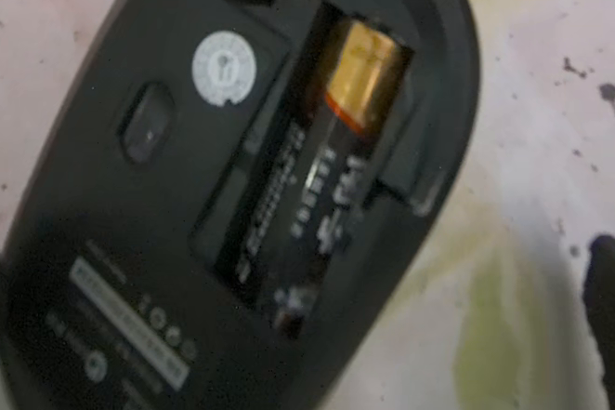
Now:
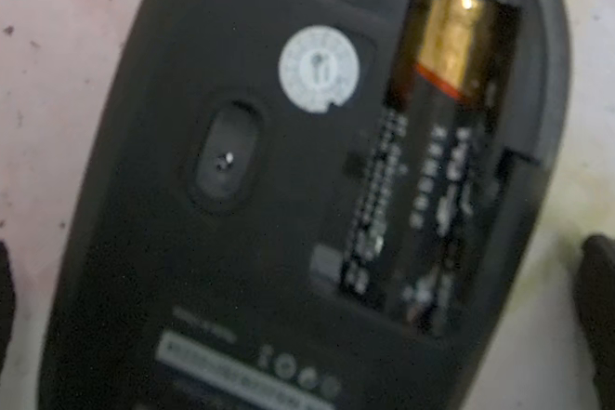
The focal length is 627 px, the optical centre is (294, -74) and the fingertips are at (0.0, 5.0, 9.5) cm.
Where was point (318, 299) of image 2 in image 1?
[191, 268]
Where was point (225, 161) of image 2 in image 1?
[145, 135]
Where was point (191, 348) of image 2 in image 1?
[94, 277]
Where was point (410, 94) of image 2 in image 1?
[312, 113]
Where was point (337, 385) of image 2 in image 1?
[194, 350]
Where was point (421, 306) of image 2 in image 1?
[291, 312]
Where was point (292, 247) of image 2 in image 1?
[177, 215]
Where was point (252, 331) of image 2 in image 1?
[138, 278]
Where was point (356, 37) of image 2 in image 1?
[256, 46]
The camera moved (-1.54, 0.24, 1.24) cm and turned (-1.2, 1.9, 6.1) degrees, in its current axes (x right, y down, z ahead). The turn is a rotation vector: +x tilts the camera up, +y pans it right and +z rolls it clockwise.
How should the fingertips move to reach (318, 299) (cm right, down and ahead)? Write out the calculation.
Match in image 1: (191, 268)
Lens distortion: small
With the camera's turn undone = (191, 268) rotated by (1.2, -1.9, -6.1) degrees = (207, 263)
Disparity in x = 207 - 318 = -111 px
Pixels from centre = 207 - 294 = -87 px
Depth = (focal length · move right - pixels from centre · move ahead) / disparity = (627 · (-1.54) - (-87) · 1.24) / (-111) = (-965.58 - (-107.88)) / (-111) = -857.7 / (-111) = 7.7 cm
Right of the camera ≈ 0.3 cm
Down from the camera ≈ 4.3 cm
From the fingertips = (right, down, depth) - fingertips = (0.3, 4.3, 7.7) - (0.0, 5.0, 9.5) = (0.3, -0.7, -1.8) cm
Is that point where the fingertips would close? maybe
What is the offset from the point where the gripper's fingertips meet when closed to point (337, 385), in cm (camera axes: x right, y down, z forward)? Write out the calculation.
Match in image 1: (194, 350)
Lens distortion: small
With the camera's turn undone = (194, 350) rotated by (1.2, -1.9, -6.1) degrees = (219, 342)
Disparity in x = 219 - 337 = -118 px
Pixels from centre = 219 - 294 = -75 px
Depth = (focal length · move right - pixels from centre · move ahead) / disparity = (627 · (-1.54) - (-75) · 1.24) / (-118) = (-965.58 - (-93)) / (-118) = -872.58 / (-118) = 7.4 cm
Right of the camera ≈ 0.5 cm
Down from the camera ≈ 5.1 cm
From the fingertips = (right, down, depth) - fingertips = (0.5, 5.1, 7.4) - (0.0, 5.0, 9.5) = (0.5, 0.1, -2.1) cm
Is that point where the fingertips would close? yes
